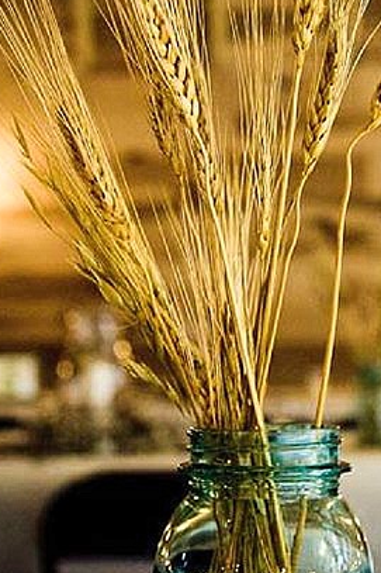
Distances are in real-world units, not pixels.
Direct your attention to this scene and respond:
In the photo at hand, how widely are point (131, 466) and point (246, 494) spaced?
2.16 m

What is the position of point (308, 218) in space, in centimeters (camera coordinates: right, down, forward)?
(50, -29, 641)

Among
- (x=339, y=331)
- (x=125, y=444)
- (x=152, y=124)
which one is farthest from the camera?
(x=339, y=331)

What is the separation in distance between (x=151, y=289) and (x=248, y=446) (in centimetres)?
10

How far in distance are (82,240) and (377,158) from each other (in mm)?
5690

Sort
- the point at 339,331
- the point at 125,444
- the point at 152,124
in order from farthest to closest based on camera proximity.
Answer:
the point at 339,331
the point at 125,444
the point at 152,124

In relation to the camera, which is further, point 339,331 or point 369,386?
point 339,331

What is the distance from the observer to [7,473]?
2.90 meters

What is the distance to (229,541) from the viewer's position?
0.82 meters

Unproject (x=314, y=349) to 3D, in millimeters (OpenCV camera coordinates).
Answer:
(530, 271, 6474)

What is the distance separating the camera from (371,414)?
10.6ft

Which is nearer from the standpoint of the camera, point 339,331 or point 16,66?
point 16,66

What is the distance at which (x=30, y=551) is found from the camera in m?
2.87

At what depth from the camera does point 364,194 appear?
6447mm

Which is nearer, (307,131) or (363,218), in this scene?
(307,131)

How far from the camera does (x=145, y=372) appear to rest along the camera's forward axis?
85 centimetres

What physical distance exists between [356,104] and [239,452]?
557 centimetres

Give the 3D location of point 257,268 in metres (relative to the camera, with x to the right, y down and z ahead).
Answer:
(0.04, -0.01, 0.85)

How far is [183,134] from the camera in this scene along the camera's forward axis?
810mm

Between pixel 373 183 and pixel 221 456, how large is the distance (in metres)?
5.70

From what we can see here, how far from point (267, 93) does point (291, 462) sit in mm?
223

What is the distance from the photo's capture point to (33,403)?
17.4 feet

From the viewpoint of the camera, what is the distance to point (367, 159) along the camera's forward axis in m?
6.42
